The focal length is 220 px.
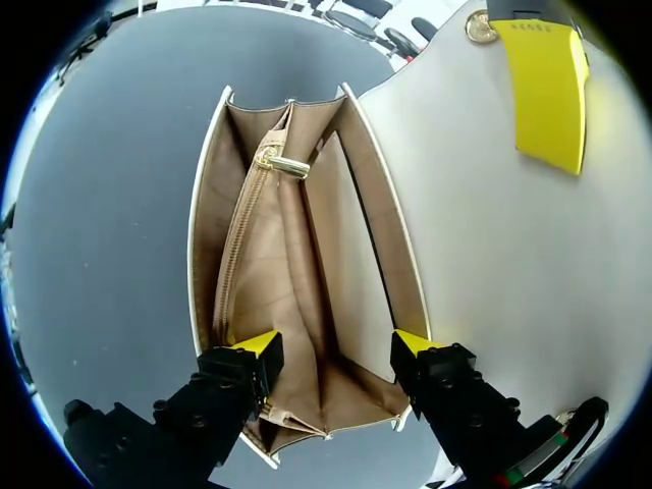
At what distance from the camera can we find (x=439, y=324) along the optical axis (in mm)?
91

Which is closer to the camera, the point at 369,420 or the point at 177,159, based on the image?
the point at 369,420

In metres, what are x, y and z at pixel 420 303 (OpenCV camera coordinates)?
(0.040, 0.025, 0.098)

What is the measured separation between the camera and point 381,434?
0.22 metres

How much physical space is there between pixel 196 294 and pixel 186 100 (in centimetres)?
22.6

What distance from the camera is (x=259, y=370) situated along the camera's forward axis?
0.228 feet

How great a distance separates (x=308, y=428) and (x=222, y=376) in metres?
0.06

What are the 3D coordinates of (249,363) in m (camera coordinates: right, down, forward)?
(-0.032, 0.040, 0.065)

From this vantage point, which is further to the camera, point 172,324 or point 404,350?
point 172,324

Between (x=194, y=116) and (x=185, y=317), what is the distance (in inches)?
7.70

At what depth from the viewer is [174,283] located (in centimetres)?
13.7

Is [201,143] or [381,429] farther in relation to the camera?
[381,429]

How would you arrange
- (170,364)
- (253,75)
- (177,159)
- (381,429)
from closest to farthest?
(170,364), (177,159), (253,75), (381,429)

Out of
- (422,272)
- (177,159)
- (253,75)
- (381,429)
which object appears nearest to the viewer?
(422,272)

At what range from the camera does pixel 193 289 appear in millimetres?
69

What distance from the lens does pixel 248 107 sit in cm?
18.6

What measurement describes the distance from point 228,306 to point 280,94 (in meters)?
0.26

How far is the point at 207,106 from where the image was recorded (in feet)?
0.52

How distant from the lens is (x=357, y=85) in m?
0.29

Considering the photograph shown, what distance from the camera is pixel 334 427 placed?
89mm

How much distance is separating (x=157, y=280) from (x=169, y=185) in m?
0.08

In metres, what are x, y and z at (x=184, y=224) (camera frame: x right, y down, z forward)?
(-0.128, -0.023, 0.147)
